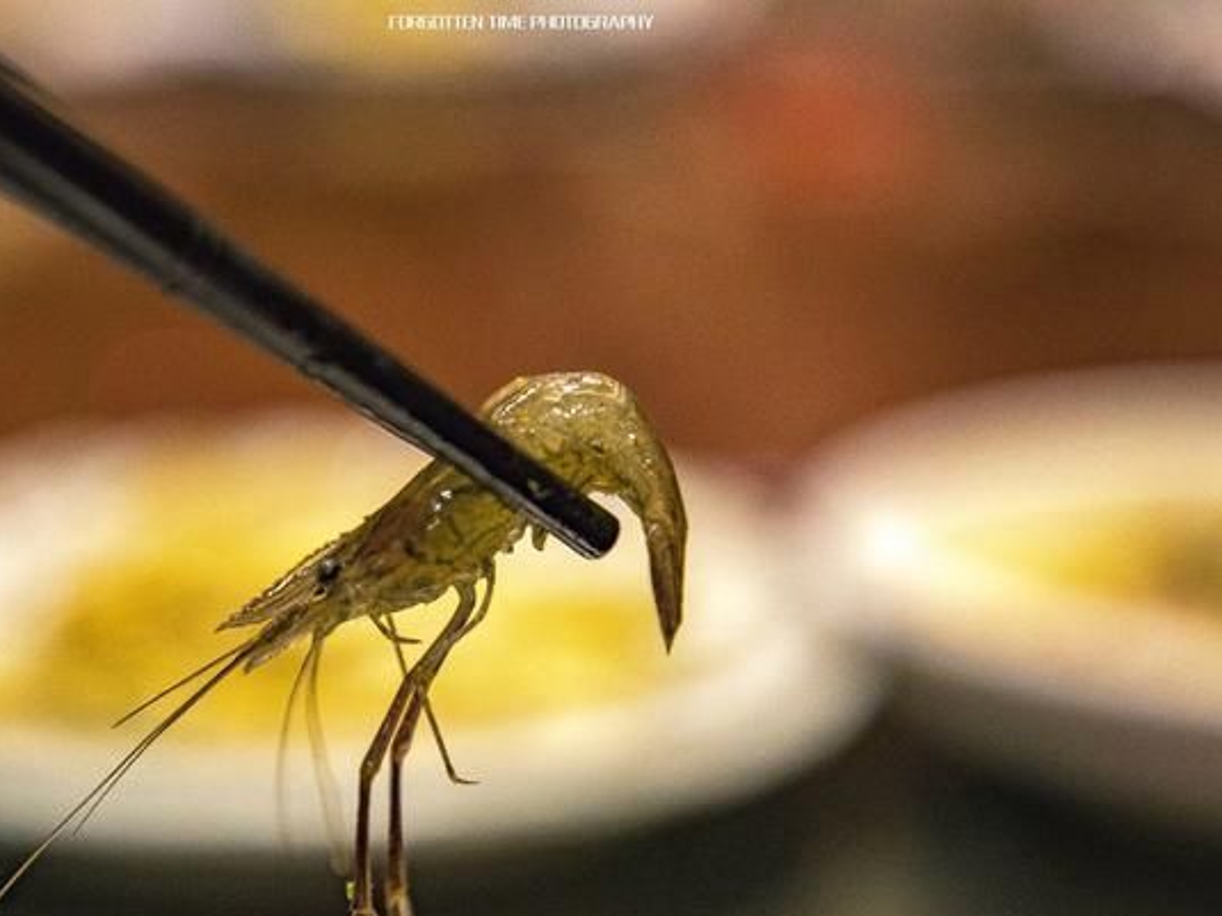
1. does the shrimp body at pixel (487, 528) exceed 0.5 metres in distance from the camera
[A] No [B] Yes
A
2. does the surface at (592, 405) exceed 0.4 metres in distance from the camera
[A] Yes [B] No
B
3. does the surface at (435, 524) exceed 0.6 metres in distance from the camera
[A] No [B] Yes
A
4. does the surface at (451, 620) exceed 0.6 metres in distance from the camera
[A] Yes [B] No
B
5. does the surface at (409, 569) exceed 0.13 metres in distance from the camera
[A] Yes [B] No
A
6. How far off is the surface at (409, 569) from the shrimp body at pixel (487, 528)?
11 millimetres
